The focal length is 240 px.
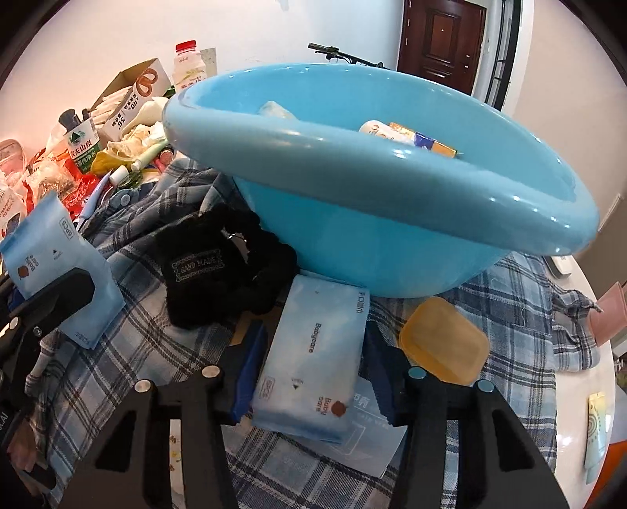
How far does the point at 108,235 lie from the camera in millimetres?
162

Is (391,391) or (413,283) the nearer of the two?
(391,391)

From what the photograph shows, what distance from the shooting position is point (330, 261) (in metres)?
0.114

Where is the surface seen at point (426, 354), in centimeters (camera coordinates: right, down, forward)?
(6.6, 5.3, 12.3)

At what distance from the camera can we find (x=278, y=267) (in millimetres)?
127

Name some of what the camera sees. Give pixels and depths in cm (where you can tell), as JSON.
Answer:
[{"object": "yellow soap box", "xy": [445, 341], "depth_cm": 12.4}, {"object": "basin", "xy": [392, 219]}, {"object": "flat blue packet", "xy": [365, 439], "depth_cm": 9.2}, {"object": "black scrunchie", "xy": [220, 266], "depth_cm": 13.2}]

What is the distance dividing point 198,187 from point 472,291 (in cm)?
24.3

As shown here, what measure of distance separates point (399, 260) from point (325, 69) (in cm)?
25.3

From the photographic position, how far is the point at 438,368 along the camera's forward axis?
0.389 ft

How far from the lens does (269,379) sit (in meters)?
0.092

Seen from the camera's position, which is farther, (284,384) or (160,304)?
(160,304)

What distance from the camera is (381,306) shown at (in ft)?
0.492

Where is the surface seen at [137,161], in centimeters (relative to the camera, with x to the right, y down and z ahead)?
(-25.9, -15.1, 26.1)

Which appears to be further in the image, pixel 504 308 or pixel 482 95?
pixel 482 95

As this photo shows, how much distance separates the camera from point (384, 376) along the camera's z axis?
0.258 feet

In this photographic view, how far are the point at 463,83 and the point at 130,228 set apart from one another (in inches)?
156.81

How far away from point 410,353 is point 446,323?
29 millimetres

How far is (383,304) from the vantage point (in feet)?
0.496
